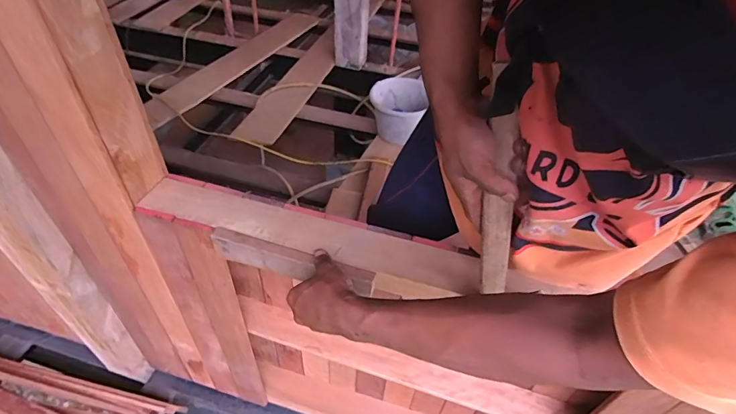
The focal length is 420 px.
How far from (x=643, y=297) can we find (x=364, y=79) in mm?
2172

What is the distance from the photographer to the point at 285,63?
2398mm

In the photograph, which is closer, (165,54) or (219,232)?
(219,232)

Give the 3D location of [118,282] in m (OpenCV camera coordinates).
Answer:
(-0.467, 0.141, 0.795)

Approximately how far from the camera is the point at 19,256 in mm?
733

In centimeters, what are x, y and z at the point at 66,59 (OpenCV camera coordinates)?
(-33.5, -16.3, 47.1)

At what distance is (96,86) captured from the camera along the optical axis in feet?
1.687

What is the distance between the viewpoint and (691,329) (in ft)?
0.810

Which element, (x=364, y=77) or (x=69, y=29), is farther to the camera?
(x=364, y=77)

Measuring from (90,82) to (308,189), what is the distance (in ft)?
3.586

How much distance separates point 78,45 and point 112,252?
1.208 feet

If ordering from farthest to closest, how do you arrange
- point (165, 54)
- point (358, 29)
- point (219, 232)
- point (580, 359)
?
1. point (165, 54)
2. point (358, 29)
3. point (219, 232)
4. point (580, 359)

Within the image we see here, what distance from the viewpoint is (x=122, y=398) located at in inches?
42.91

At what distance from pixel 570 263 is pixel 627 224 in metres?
0.124

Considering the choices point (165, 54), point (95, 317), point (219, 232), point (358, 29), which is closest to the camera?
point (219, 232)

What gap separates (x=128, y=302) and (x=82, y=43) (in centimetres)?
55.4

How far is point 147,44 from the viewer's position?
98.26 inches

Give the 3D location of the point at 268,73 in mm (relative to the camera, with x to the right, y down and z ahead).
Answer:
(-546, -734, 2332)

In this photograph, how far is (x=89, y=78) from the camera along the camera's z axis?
50.2 centimetres

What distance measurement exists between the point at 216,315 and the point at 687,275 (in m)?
0.713

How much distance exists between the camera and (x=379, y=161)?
1.684m

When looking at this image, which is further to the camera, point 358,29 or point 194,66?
point 194,66

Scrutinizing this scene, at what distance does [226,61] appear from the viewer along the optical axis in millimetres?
2228
